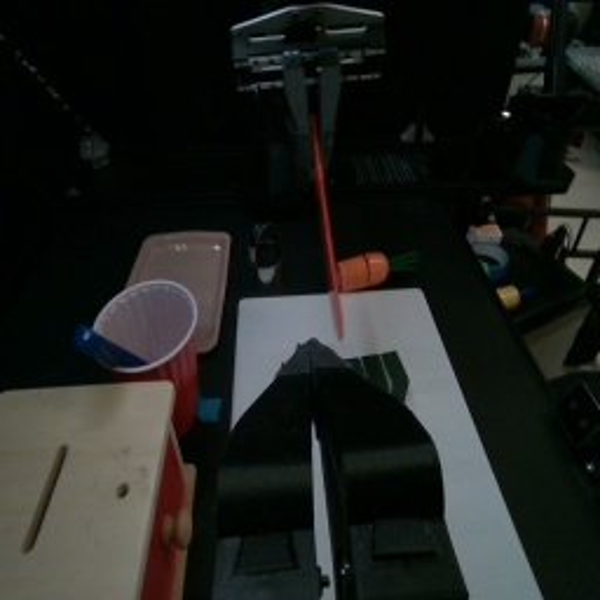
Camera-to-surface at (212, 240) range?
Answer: 58.8 cm
